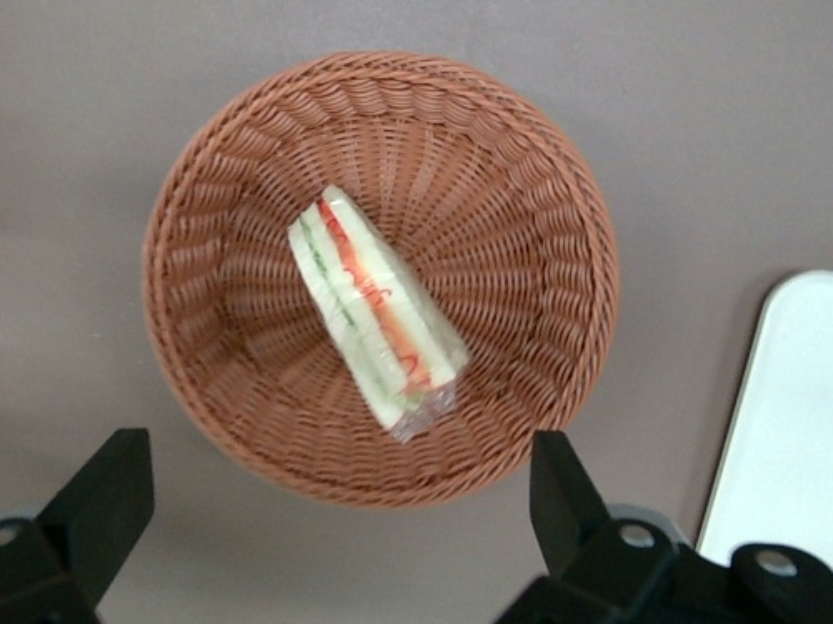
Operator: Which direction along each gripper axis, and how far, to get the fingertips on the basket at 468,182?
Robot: right 6.2 cm, up 4.2 cm, forward 27.0 cm
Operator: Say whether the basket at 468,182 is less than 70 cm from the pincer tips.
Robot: yes
